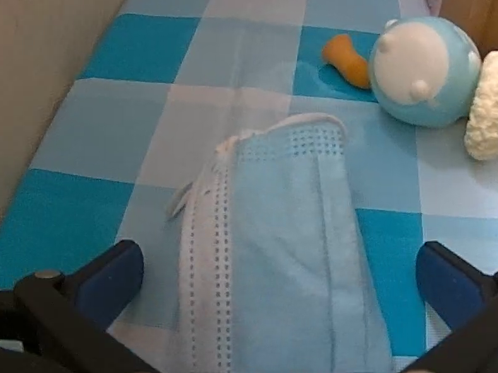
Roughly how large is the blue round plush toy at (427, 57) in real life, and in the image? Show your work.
Actual size: about 4.4 cm
Endpoints: (408, 122), (439, 17)
Size in the image = sqrt((439 - 408)^2 + (122 - 17)^2) = 109 px
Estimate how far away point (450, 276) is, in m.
0.11
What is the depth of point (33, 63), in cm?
18.5
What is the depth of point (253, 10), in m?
0.26
